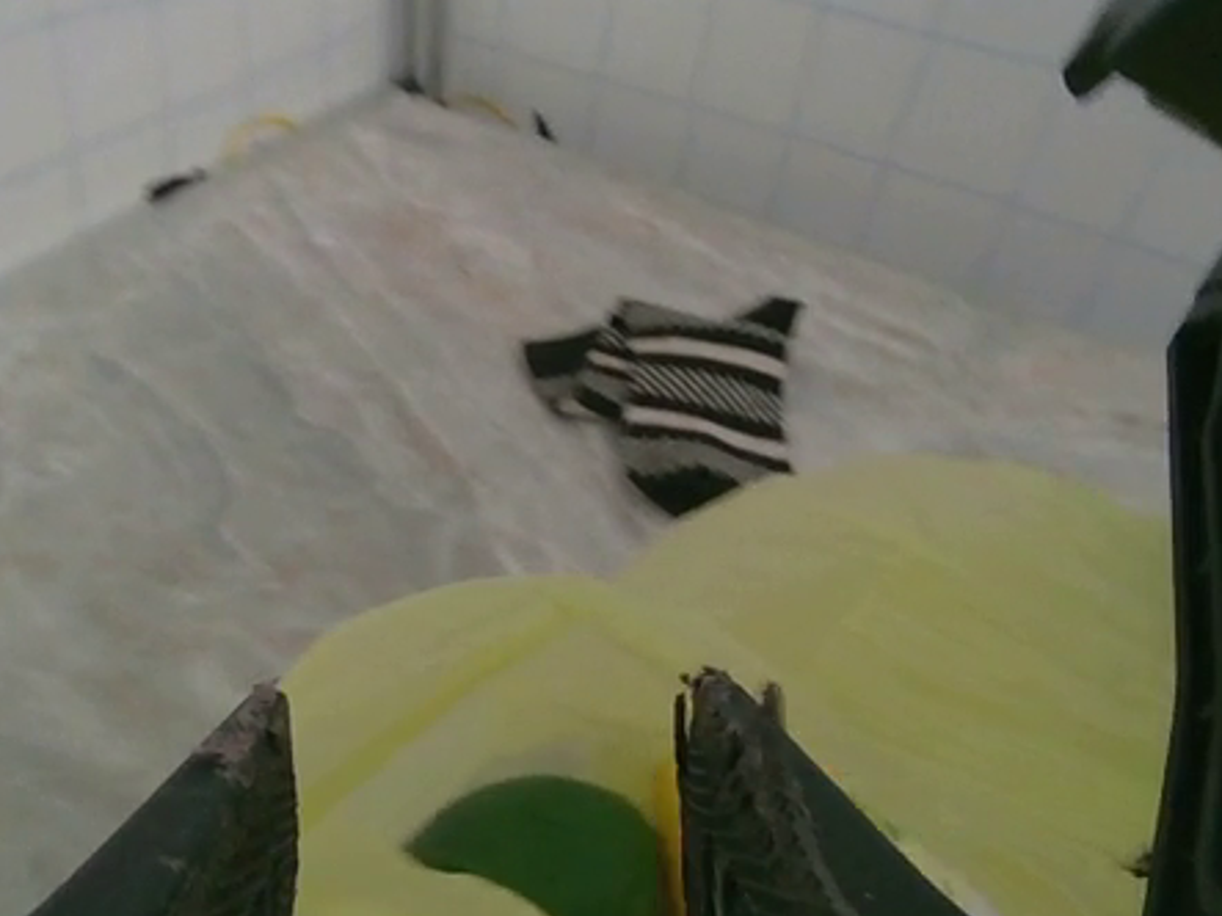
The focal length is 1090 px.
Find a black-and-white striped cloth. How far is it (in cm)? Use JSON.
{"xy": [688, 395], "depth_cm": 51.1}
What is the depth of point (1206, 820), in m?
0.098
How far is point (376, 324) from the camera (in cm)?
57.5
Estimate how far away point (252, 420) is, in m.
0.509
